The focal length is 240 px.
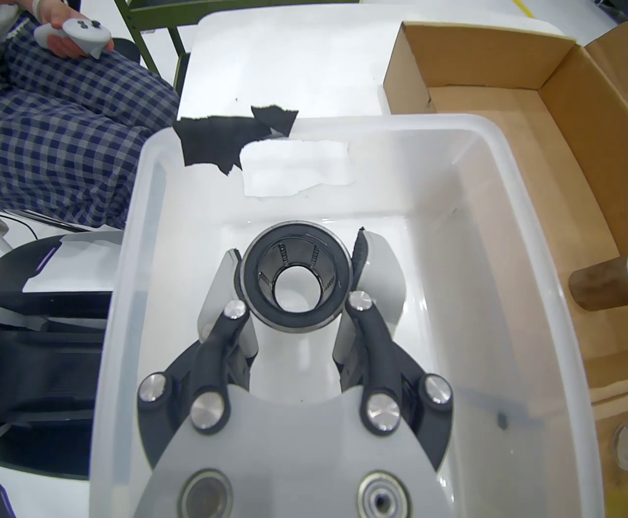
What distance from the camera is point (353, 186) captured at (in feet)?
0.57

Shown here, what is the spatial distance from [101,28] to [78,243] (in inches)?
15.71

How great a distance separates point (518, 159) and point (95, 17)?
101.22 inches

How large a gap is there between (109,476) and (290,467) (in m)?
0.08

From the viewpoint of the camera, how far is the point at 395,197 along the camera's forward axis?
0.626 feet

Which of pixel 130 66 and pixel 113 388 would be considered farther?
pixel 130 66

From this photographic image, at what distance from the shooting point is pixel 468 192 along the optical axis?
0.14m

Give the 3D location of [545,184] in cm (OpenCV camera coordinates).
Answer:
(24.8, -6.7, 21.8)

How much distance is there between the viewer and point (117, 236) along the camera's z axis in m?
0.48

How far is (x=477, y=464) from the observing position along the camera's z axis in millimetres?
128

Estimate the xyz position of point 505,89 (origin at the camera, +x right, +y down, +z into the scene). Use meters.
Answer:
(0.250, -0.199, 0.262)

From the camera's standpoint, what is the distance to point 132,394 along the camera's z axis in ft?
0.31

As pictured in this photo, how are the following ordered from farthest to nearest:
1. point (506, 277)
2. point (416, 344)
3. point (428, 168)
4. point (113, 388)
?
point (416, 344), point (428, 168), point (506, 277), point (113, 388)

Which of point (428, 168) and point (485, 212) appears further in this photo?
point (428, 168)

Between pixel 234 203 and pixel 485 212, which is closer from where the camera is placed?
pixel 485 212

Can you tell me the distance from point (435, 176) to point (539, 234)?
0.08 metres

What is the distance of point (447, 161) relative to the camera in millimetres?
146

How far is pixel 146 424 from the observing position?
2.39 inches

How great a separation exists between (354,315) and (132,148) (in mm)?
394

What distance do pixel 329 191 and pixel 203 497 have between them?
168 millimetres

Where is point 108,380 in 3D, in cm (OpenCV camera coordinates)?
(-7.5, 5.0, 8.7)

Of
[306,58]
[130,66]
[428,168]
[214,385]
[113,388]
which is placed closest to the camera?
[214,385]

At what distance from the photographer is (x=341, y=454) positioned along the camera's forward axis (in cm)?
5.0
